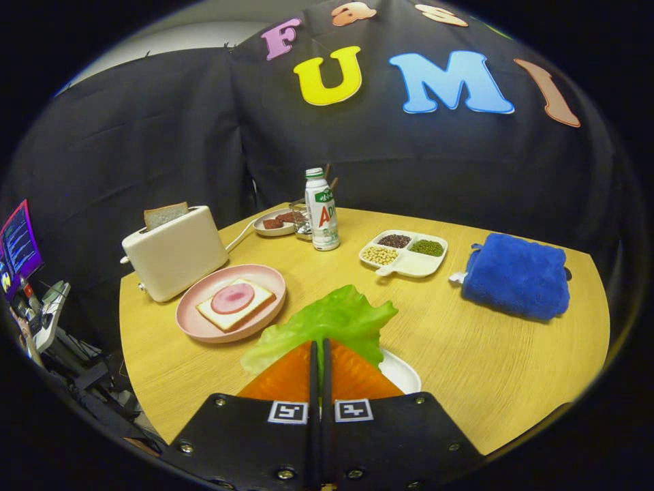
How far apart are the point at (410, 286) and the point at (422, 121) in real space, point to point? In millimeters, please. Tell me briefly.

The 3D distance between the point at (410, 286) and the point at (422, 121) comes to 531 mm.

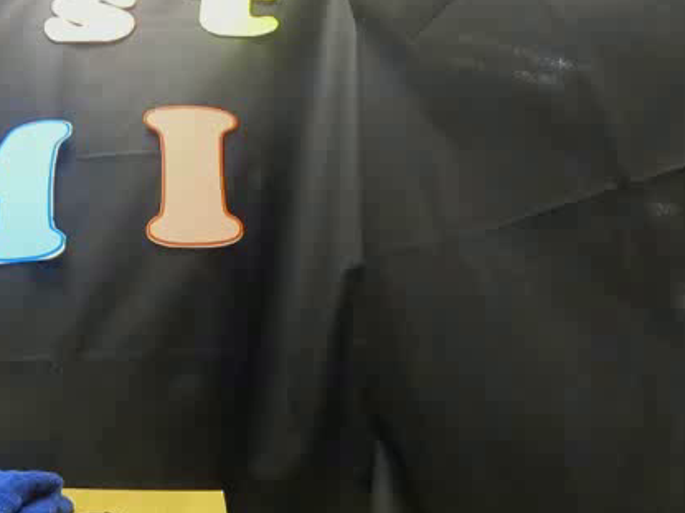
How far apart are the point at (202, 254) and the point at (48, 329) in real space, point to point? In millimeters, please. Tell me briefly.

The 3D distance between the point at (202, 254) and the point at (48, 329) comes to 209 mm.

